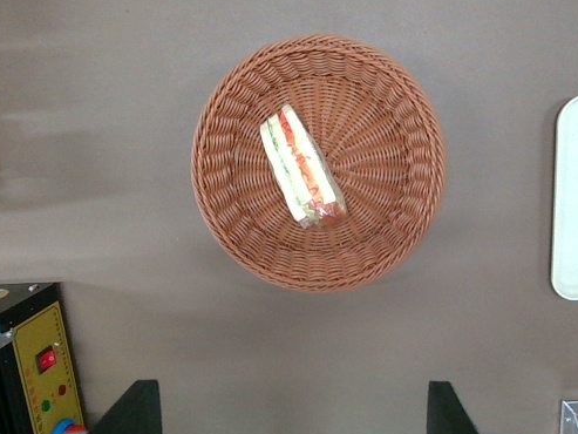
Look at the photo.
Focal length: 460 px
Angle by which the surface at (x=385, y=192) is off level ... 2 degrees
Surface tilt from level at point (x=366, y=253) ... 52 degrees
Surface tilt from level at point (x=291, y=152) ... 43 degrees
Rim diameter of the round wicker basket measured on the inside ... 11 inches
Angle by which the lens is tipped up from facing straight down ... 12 degrees
